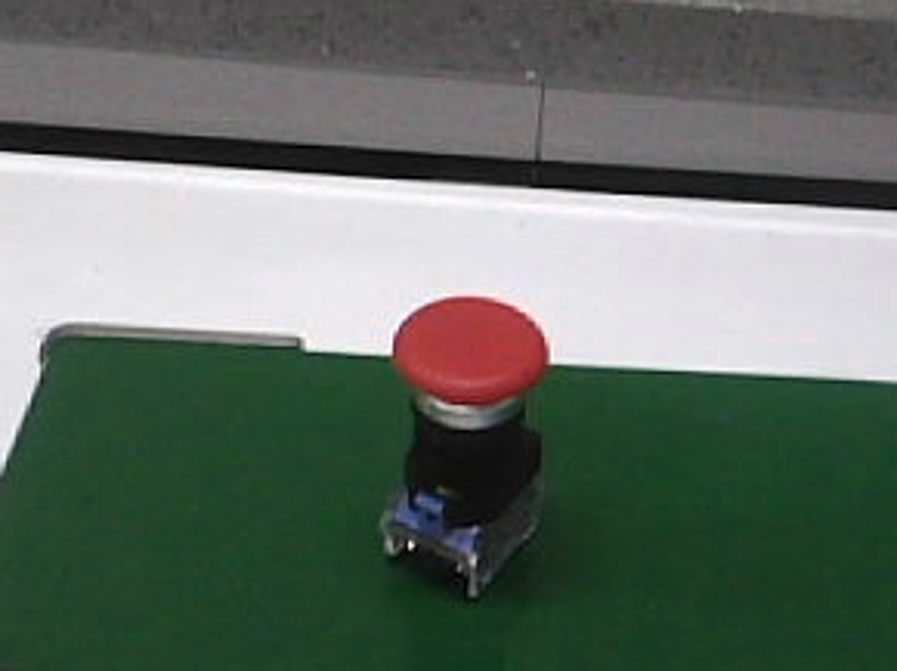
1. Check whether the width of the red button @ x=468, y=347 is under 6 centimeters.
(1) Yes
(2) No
1
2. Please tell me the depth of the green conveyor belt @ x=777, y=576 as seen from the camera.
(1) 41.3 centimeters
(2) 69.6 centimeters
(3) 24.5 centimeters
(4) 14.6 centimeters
1
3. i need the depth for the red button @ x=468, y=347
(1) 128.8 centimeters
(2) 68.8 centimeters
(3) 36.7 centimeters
3
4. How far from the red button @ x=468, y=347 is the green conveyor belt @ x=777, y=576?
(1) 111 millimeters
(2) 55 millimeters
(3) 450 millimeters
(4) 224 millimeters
1
